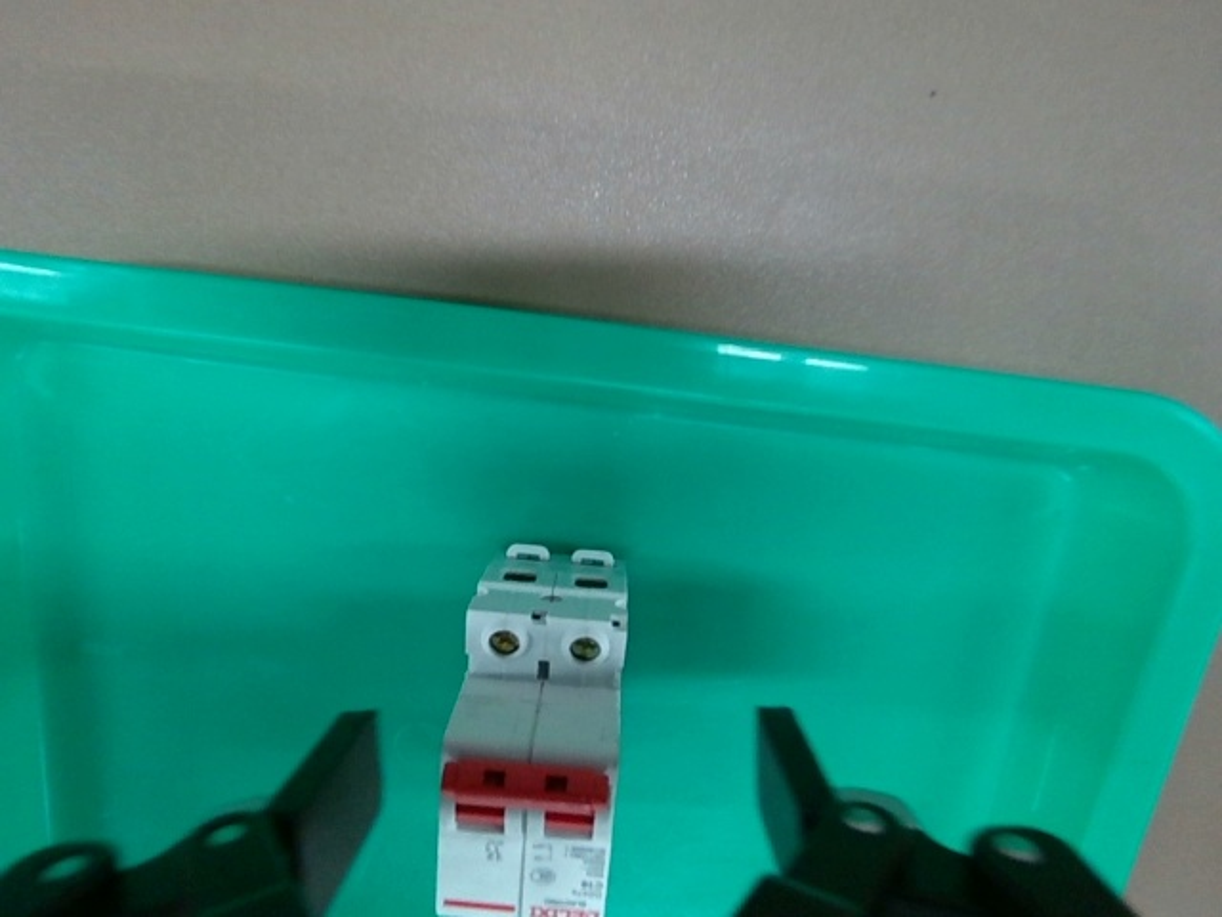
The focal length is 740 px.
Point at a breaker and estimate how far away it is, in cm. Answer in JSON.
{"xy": [531, 736], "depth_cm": 15.0}
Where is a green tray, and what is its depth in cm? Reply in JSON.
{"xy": [264, 482], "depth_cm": 20.1}
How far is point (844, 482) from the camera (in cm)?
20.0
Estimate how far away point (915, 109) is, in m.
0.177
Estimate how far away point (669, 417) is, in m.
0.196
